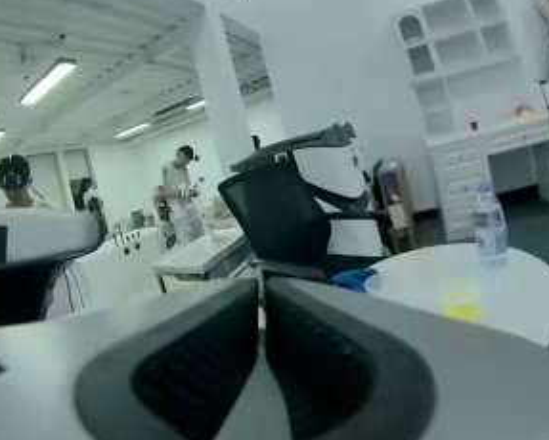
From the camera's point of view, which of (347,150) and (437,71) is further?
(437,71)

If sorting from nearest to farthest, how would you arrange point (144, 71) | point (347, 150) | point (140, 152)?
point (347, 150)
point (144, 71)
point (140, 152)

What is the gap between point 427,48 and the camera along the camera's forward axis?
1.915 meters

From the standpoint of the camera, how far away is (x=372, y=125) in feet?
8.087

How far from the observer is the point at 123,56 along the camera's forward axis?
269.3 cm

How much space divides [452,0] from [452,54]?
454 mm

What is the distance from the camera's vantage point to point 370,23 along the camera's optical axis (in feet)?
6.960

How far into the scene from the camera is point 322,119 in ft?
8.629

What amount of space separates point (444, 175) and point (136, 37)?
3.121 m

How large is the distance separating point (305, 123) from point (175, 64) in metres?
2.074

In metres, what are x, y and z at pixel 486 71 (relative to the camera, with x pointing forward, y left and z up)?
(1.844, -1.782, 1.098)

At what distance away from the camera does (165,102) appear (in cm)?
468.0

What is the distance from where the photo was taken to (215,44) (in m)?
1.877

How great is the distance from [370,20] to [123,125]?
16.169 ft

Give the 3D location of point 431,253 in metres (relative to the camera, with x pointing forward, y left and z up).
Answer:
(0.754, -0.422, -0.106)

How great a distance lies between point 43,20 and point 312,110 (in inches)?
100.84

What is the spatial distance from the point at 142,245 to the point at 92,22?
294.8 centimetres

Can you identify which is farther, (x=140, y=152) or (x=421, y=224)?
(x=140, y=152)

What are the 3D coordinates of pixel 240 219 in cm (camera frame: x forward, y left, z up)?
(114.9, 13.5, 0.1)

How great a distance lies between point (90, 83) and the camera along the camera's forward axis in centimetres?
311.0

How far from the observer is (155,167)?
230.21 inches

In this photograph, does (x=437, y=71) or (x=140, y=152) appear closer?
(x=437, y=71)

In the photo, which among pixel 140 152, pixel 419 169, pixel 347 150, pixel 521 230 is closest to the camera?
pixel 347 150
